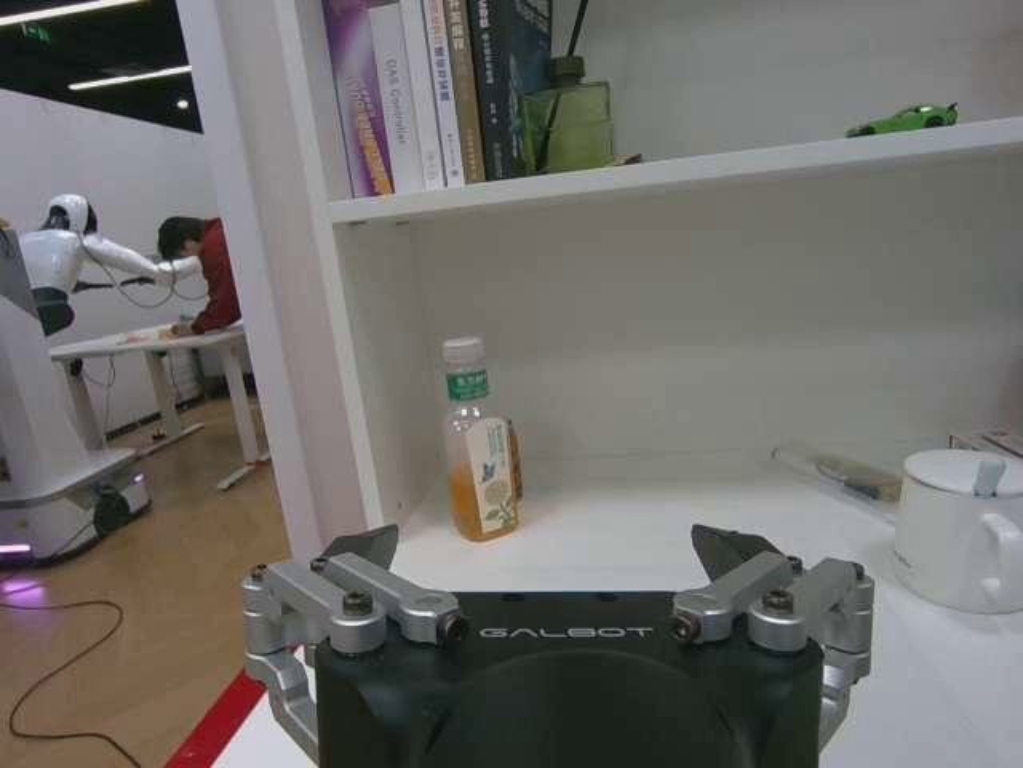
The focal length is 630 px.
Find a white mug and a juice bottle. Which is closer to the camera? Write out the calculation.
White mug: at (956, 552), depth: about 44.5 cm
Juice bottle: at (477, 439), depth: about 61.4 cm
Depths: 44.5 < 61.4
Answer: white mug
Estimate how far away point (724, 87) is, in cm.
70.3
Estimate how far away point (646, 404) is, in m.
0.810
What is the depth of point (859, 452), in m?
0.760
